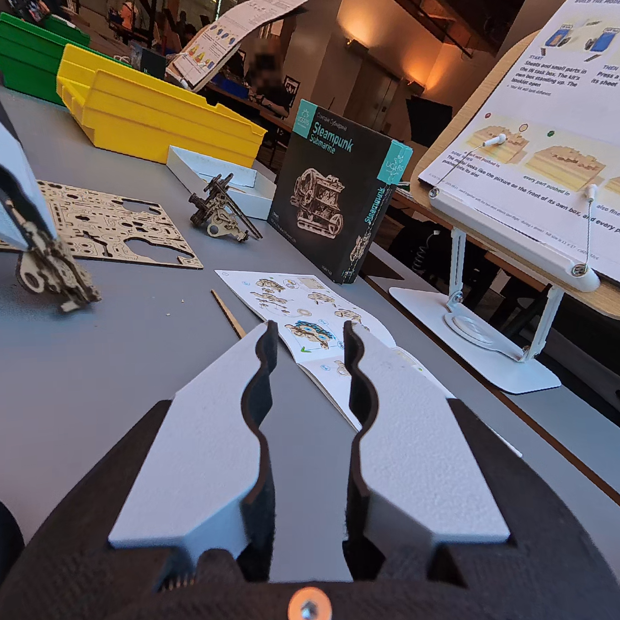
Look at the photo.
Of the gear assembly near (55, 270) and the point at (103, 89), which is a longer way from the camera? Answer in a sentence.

Given the gear assembly near (55, 270) and the point at (103, 89), the farther one from the lens is the point at (103, 89).

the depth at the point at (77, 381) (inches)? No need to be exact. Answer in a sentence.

In camera coordinates, the point at (77, 381) has a depth of 8 inches.

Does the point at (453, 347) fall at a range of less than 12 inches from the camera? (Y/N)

N

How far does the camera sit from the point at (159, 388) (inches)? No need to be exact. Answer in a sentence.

The point at (159, 388) has a depth from the camera of 9 inches.

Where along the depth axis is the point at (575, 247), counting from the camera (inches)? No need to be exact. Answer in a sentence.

The range from the camera to the point at (575, 247) is 14 inches.

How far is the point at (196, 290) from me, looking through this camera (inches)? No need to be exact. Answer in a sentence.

The image puts the point at (196, 290) at a depth of 13 inches.

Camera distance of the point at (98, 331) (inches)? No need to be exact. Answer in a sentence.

From where the picture was taken, the point at (98, 331) is about 10 inches away.

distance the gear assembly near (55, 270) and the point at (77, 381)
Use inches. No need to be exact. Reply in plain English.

Straight-line distance, the gear assembly near (55, 270) to the point at (77, 381): 3 inches.

